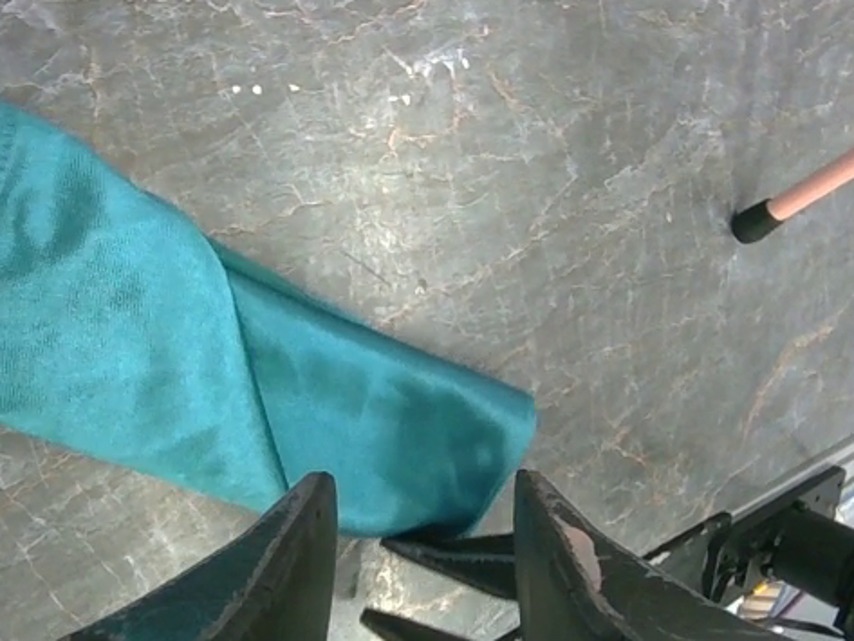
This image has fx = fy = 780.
(1) how much to nudge the hand left or right for the cloth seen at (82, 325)
Solution: left 9.6 cm
(2) Approach-axis distance from fingertips to the cloth, please.
Solution: about 7.2 cm
